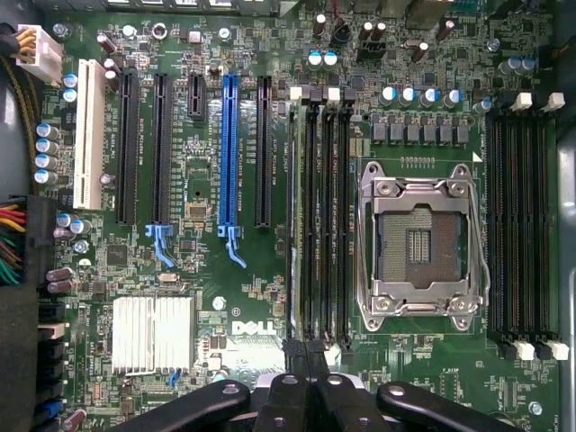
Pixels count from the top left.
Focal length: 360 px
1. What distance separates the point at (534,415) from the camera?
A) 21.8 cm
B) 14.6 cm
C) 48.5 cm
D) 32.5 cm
A)
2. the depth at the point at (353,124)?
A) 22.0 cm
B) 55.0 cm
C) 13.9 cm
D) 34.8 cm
A)
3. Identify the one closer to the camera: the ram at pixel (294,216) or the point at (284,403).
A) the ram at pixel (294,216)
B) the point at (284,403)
B)
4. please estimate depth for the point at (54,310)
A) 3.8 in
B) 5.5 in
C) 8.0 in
C)
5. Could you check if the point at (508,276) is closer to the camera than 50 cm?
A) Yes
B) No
A)
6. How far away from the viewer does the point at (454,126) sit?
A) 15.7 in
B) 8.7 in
B)
